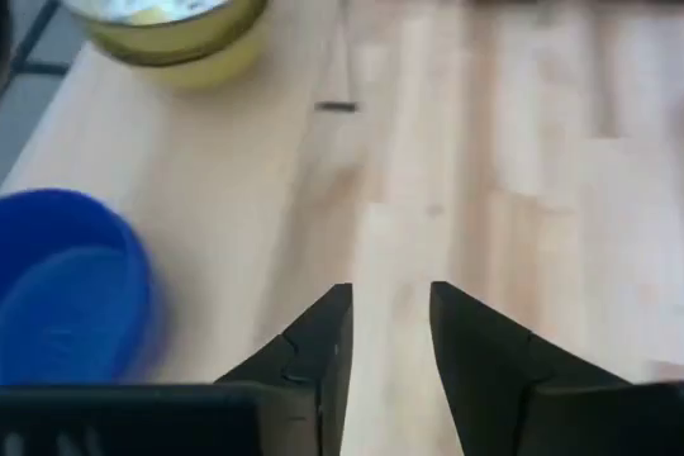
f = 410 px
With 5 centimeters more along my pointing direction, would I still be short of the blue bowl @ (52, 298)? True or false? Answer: True.
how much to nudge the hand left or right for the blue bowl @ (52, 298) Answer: Left: 19.6 centimeters.
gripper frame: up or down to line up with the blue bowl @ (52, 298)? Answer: Down.
